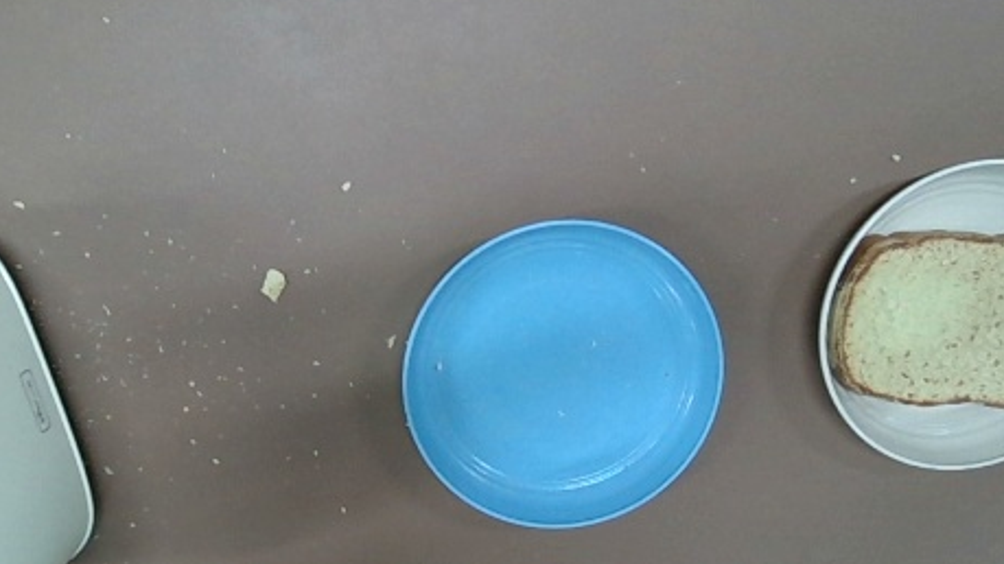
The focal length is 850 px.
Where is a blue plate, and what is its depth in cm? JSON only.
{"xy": [565, 350], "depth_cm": 53.2}
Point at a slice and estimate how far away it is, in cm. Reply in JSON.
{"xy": [939, 315], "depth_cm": 52.6}
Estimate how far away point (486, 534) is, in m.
0.567
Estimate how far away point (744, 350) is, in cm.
54.1
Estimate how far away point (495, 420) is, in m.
0.541
